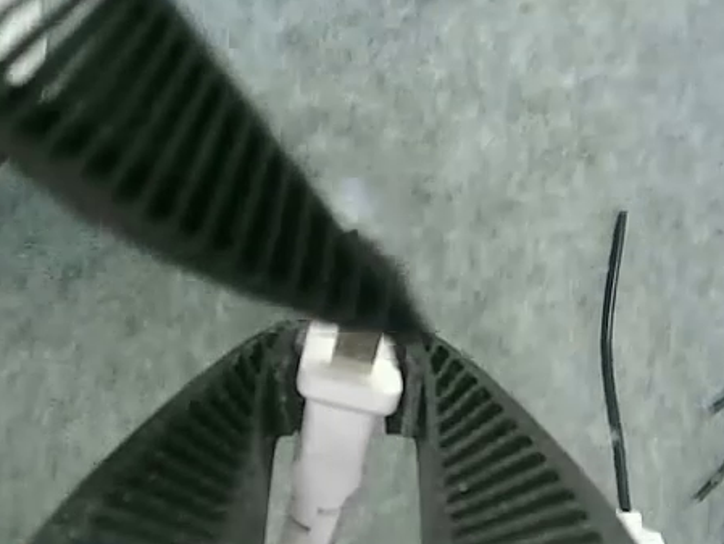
Operator: Need to know the nearer one: the spot at (87, 71) or the spot at (162, 365). Tell me briefly.
Robot: Closer: the spot at (87, 71)
Operator: From the spot at (353, 286), how far is the spot at (529, 138), in millimetres? Tell me briefly.
Robot: Approximately 254 millimetres.
Operator: Is the distance from the camera to the spot at (489, 509) smaller than the distance from the camera to the spot at (671, 315)? (Y/N)
Robot: Y.
Operator: Next: the spot at (529, 138) or the spot at (173, 436), which is closer to the camera? Answer in a sentence.
Robot: The spot at (173, 436) is nearer.
Operator: Kindly provide the distance between the spot at (173, 436) and the spot at (489, 509). Answer in millimetres. Tell me briefly.
Robot: Best guess: 42 millimetres.
Operator: In three-dimensional space, how far apart are the spot at (87, 71) and the spot at (162, 365), in millimetres? Tell me briefly.
Robot: Around 224 millimetres.
